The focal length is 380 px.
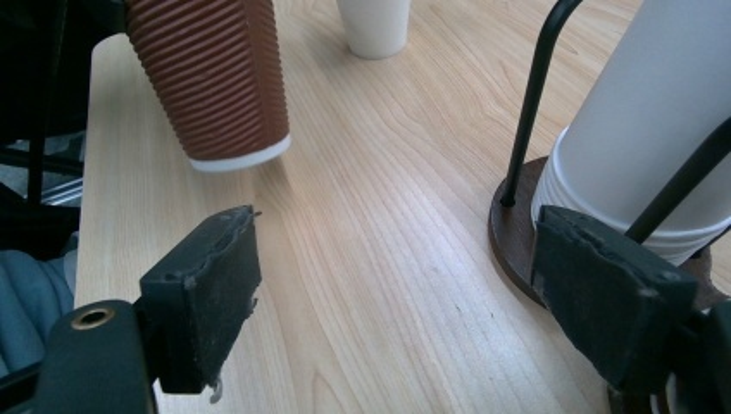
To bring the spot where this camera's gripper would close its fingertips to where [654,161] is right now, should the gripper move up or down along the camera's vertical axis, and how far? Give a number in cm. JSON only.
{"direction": "up", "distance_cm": 2.2}

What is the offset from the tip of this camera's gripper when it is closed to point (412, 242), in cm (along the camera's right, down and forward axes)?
(2.0, 1.5, 11.2)

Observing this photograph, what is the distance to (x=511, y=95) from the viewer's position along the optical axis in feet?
0.948

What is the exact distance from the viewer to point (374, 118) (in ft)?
0.961

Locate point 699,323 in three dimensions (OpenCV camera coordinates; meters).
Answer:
(0.056, 0.020, 0.063)

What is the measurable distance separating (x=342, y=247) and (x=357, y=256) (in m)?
0.011

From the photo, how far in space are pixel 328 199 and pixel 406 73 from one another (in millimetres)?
143

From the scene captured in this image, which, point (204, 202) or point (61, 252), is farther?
point (61, 252)

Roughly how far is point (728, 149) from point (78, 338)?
0.149 metres

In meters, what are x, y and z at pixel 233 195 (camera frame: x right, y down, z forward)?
(-0.092, -0.008, 0.263)

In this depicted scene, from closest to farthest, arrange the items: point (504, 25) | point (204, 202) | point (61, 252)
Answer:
point (204, 202), point (61, 252), point (504, 25)

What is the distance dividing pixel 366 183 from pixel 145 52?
14.3 centimetres

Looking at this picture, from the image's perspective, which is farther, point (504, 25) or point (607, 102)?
point (504, 25)

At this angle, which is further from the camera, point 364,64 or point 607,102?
point 364,64

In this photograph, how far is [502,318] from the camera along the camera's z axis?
192mm

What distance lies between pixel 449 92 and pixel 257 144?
0.166 meters

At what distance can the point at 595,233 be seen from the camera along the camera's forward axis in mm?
80

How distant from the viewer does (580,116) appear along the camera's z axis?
15.9 centimetres

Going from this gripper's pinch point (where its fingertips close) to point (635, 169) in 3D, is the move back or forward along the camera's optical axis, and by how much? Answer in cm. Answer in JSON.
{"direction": "forward", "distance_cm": 2.3}

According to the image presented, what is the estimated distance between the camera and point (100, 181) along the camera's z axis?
288 mm

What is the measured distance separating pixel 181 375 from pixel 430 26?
1.216ft

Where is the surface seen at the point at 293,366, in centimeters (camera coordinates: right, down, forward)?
(-3.6, 8.2, 19.0)

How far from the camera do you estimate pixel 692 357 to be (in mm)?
61

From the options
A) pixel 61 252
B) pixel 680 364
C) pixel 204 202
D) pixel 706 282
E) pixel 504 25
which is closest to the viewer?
pixel 680 364

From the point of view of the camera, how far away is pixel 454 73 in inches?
12.33

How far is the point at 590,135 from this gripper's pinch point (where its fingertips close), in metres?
0.097

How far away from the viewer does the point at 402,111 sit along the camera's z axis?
0.963 feet
